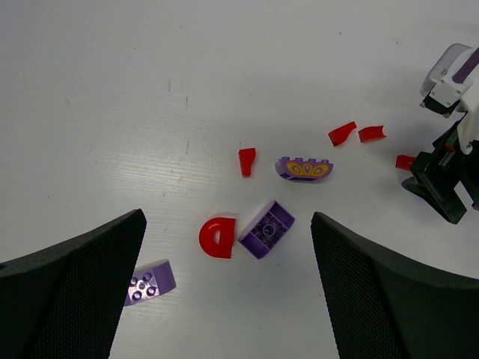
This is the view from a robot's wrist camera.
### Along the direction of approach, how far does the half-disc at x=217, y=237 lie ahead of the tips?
3.4 inches

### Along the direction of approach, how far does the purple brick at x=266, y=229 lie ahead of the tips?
3.3 inches

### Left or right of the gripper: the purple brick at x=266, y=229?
right

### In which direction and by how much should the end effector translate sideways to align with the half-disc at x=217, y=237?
left 0.8 inches

